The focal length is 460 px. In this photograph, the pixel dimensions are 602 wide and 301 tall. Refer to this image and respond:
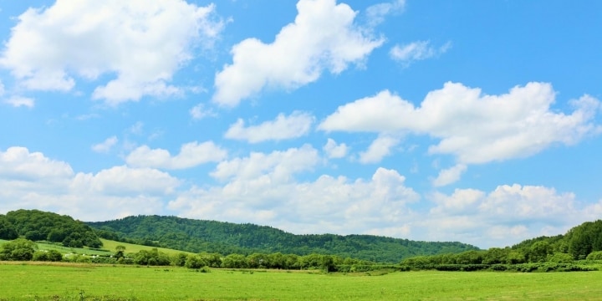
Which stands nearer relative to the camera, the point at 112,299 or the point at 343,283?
the point at 112,299

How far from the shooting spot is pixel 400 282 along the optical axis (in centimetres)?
7025

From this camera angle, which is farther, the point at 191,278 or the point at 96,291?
the point at 191,278

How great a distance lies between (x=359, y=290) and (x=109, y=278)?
133ft

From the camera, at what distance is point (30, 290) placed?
49.0m

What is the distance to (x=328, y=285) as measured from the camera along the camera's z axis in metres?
65.2

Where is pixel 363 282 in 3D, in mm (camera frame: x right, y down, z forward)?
(9923, 20979, 73438)

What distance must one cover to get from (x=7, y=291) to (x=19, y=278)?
20.8 m

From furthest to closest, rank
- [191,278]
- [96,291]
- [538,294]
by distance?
1. [191,278]
2. [96,291]
3. [538,294]

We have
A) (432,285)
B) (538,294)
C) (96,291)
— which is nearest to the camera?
(538,294)

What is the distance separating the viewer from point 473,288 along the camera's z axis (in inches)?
2121

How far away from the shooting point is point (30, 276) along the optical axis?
6956cm

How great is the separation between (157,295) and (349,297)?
19.3 metres

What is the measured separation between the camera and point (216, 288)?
58.0 m

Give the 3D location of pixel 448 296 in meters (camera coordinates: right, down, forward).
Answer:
(14.02, 13.86, 43.78)

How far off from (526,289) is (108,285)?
48845 mm

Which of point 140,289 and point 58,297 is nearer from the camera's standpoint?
point 58,297

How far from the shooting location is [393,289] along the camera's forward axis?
54625mm

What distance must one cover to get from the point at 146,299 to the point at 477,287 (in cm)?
3725

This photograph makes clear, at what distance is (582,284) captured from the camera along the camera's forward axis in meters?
52.7

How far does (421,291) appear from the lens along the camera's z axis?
50.5m

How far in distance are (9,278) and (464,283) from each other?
203 feet

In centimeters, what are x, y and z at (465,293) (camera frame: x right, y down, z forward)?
(1683, 1460, 4722)
